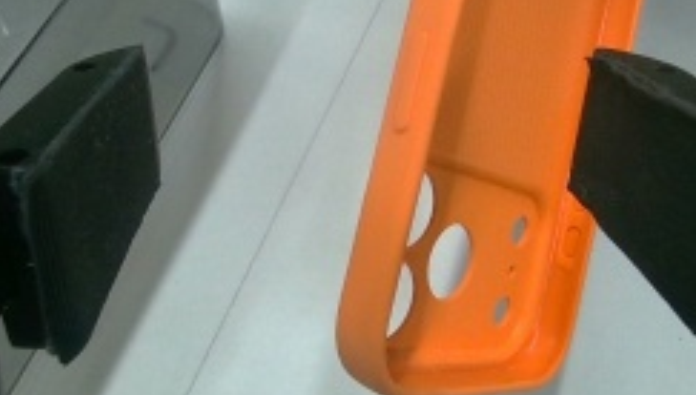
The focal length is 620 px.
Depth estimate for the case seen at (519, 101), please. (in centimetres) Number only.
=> 15.6
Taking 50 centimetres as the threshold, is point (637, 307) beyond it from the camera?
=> no
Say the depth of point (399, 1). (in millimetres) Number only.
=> 272
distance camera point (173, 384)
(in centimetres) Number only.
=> 21.0
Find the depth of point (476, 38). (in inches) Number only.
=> 5.4
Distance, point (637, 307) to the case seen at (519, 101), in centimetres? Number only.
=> 11.3
